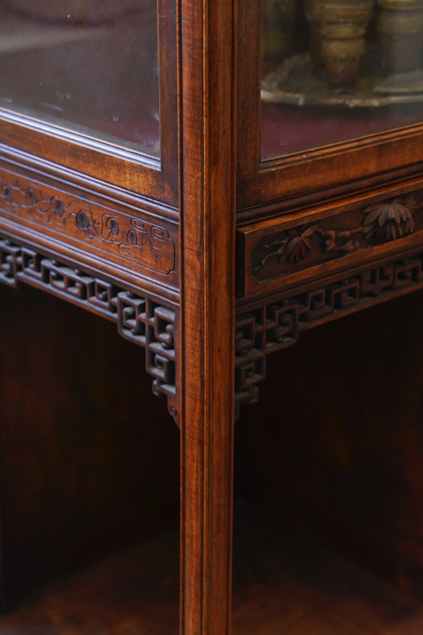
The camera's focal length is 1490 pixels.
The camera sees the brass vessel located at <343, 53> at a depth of 1.78 m.
